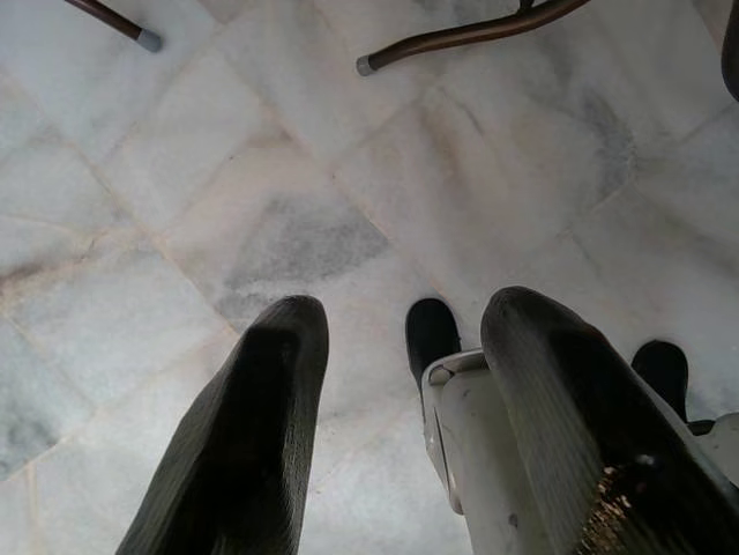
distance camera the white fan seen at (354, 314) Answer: I'd need a view that shows the white fan, and this one doesn't.
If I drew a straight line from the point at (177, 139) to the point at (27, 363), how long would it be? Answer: It's about 0.405 metres.
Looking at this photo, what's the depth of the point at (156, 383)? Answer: Maybe 0.688 metres.
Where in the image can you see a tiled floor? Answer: (290, 174)
